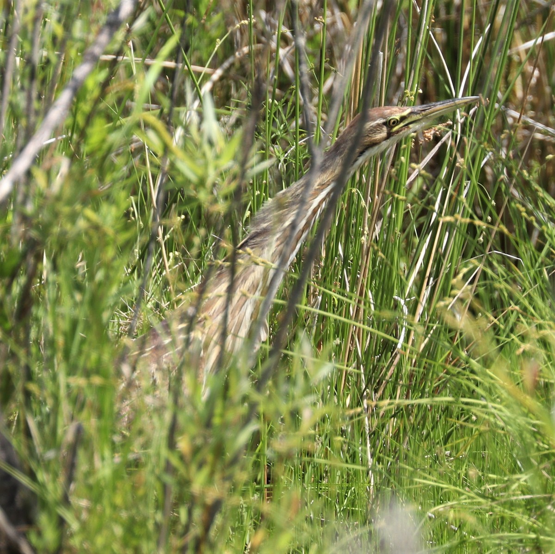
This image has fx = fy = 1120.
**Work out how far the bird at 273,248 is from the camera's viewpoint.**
It's 107.2 centimeters away.

